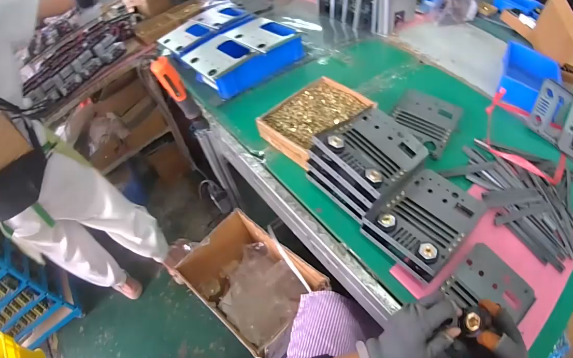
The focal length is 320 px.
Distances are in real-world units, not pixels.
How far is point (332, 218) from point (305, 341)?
23.9cm

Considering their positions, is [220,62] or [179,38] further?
[179,38]

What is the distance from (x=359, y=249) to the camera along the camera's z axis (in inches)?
20.69

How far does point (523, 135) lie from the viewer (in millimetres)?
624

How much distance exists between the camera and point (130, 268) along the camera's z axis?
1.314m

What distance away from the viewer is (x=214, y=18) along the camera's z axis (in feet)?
3.395

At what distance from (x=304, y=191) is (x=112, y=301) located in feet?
4.096

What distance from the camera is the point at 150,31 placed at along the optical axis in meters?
1.243

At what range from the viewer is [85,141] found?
1.323 meters

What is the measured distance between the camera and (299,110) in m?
0.707

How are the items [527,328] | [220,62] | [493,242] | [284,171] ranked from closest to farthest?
[527,328] → [493,242] → [284,171] → [220,62]

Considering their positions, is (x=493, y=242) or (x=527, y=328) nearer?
(x=527, y=328)

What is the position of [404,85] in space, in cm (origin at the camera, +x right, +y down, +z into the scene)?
(30.5, -25.1, 77.2)

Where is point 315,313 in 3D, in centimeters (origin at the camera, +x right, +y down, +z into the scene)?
(5.5, 26.1, 57.8)

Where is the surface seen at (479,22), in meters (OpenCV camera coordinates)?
(0.791, -0.686, 1.043)

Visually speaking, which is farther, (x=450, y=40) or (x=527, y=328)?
(x=450, y=40)

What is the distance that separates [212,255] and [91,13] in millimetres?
2791

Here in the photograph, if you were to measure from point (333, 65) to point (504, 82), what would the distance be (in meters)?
0.563

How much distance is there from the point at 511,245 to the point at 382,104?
0.435m

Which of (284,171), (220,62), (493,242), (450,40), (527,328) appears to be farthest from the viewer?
(450,40)

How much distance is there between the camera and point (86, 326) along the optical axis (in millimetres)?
1218

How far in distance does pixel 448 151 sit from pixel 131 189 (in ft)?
5.057

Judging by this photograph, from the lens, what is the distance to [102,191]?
1.003 metres
